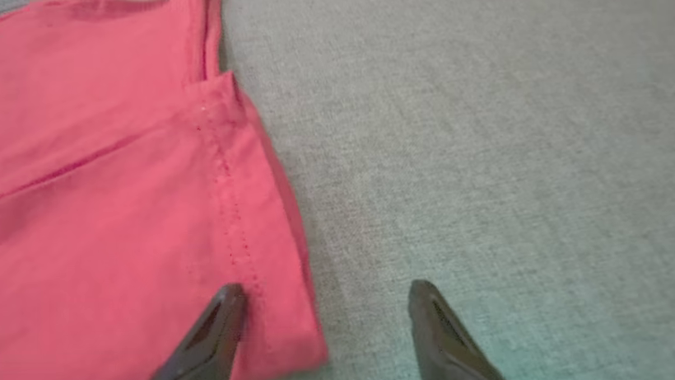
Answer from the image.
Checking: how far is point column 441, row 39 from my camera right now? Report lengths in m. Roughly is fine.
about 0.20 metres
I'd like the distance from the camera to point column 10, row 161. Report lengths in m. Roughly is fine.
about 0.15 metres
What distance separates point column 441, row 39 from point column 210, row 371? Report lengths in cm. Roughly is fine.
about 18 centimetres
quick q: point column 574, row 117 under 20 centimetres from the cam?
yep
